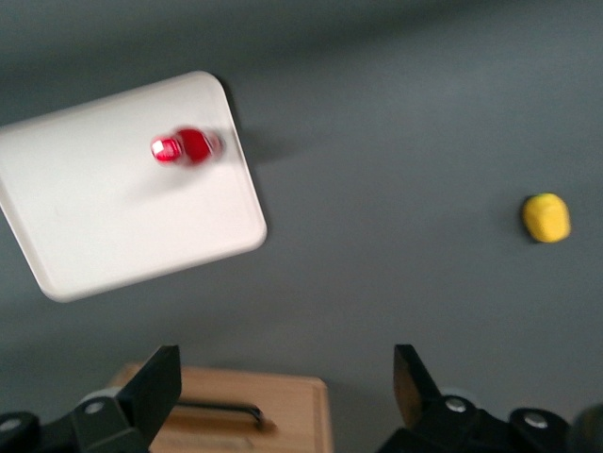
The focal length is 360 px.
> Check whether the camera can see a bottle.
yes
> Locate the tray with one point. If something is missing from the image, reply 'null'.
x=113, y=216
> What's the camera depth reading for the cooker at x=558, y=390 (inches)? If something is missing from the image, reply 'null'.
null
